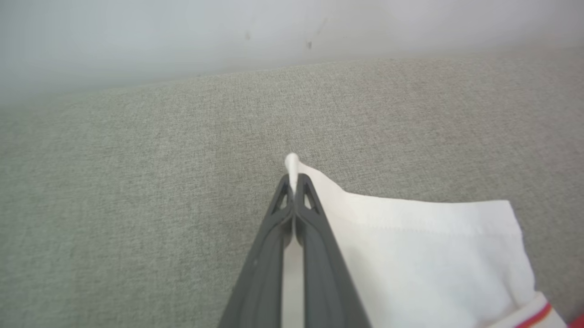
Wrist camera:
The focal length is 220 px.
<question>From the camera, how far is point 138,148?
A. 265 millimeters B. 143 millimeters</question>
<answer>B</answer>
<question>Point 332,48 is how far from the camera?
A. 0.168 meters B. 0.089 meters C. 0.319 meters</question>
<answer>C</answer>
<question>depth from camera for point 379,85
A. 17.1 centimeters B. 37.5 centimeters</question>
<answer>A</answer>
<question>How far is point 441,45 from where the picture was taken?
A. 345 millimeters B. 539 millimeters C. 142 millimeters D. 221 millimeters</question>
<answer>A</answer>
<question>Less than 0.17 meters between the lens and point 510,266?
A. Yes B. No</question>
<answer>A</answer>
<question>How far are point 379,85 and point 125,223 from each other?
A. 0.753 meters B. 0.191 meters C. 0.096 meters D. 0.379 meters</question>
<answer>B</answer>
